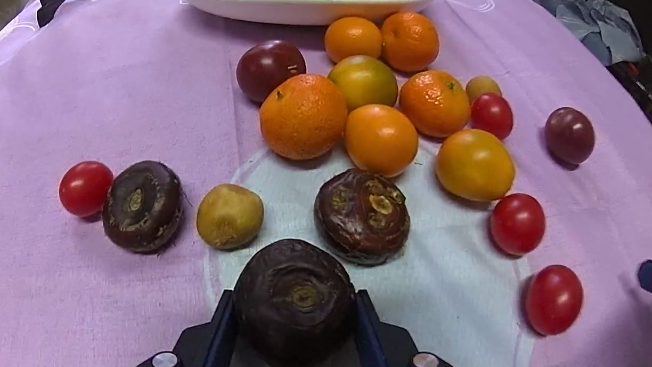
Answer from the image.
Operator: Need the closer of the small red tomato at (x=84, y=186) and the dark brown fruit at (x=294, y=292) to the camera.
Robot: the dark brown fruit
Operator: Before I do anything, I need to know how wide the dark brown fruit at (x=294, y=292) is.
Robot: around 4.3 cm
Operator: If I drew a straight line from the small red tomato at (x=84, y=186) to the dark brown fruit at (x=294, y=292), how long would it be?
Robot: around 11.1 cm
